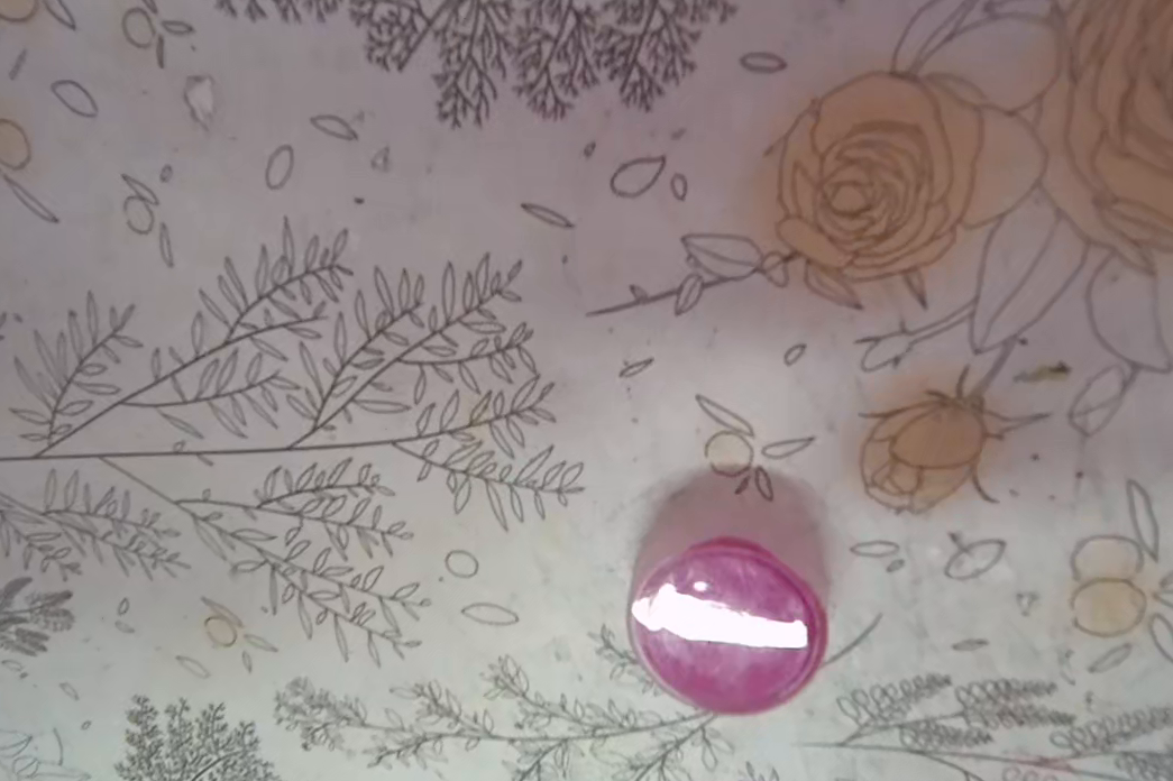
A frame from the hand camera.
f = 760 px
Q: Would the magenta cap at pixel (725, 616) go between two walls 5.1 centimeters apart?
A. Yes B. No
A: A. Yes
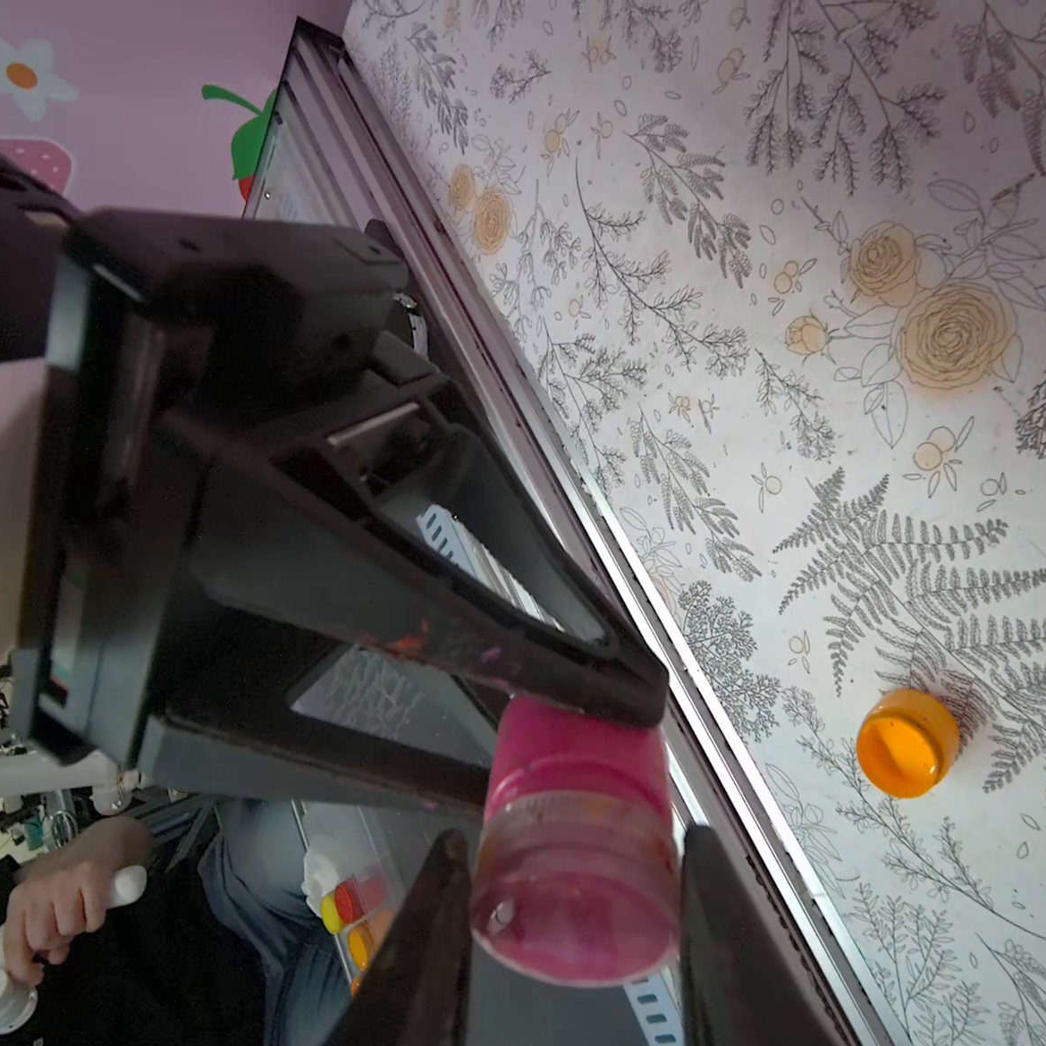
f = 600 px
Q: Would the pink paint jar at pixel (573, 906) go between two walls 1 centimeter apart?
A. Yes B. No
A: B. No
